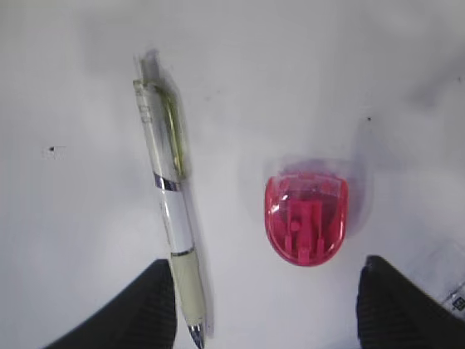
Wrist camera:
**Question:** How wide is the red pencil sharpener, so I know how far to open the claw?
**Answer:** Side to side, the width of the red pencil sharpener is about 0.035 m.

